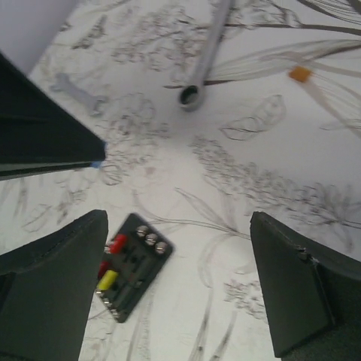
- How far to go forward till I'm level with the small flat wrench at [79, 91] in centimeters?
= 33.5
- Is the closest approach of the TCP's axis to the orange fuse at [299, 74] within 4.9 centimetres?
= No.
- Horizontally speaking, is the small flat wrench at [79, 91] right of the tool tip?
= No.
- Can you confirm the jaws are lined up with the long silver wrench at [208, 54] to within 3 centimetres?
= No.
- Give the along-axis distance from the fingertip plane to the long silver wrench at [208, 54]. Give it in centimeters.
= 26.0
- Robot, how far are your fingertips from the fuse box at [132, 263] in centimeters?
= 13.9
